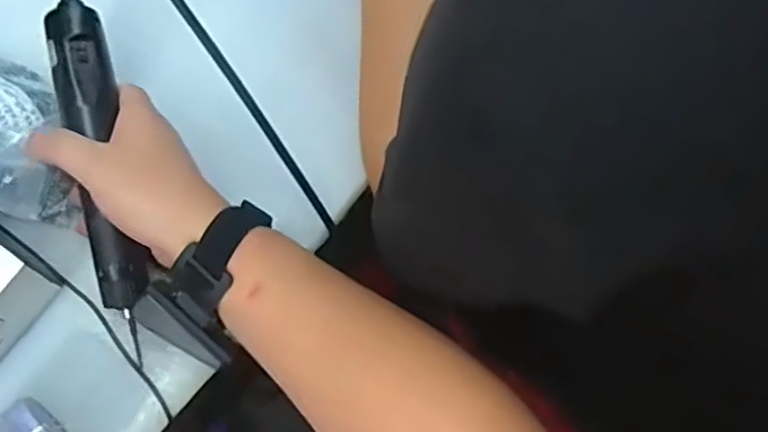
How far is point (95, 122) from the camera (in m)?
0.456
